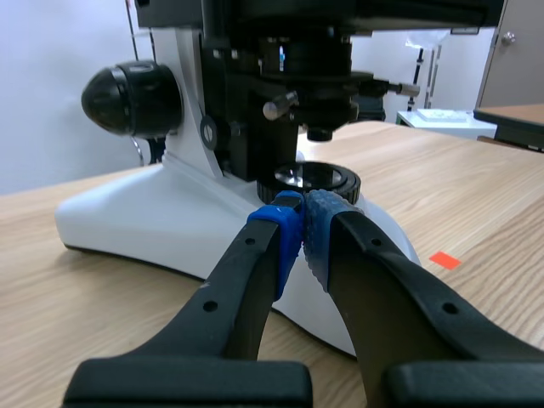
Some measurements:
So how far away from us is point (67, 287) in this picture?

Looks like 9.6 in.

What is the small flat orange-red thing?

It looks like a piece of coloured tape or paper lying on the table.

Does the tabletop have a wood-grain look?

Yes, it does.

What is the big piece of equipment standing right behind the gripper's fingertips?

It is a microscope with a white base and black parts.

